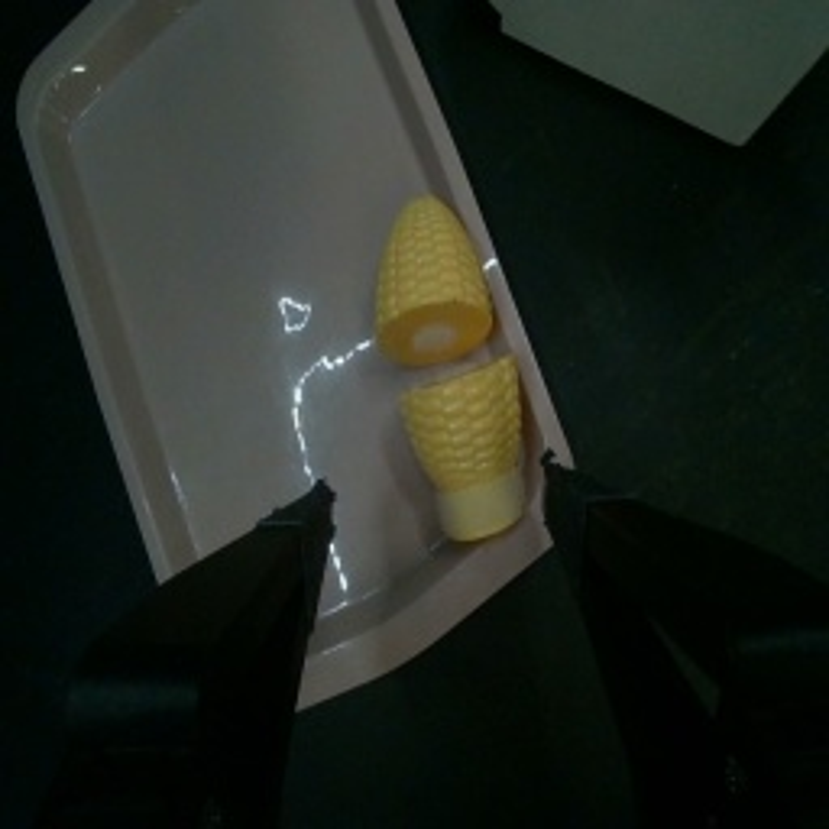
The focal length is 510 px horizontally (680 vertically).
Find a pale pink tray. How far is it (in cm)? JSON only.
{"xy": [195, 293], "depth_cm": 20.1}
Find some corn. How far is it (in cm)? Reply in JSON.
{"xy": [464, 425], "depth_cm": 15.3}
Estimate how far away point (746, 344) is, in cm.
17.2
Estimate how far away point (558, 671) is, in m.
0.18
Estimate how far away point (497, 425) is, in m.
0.15
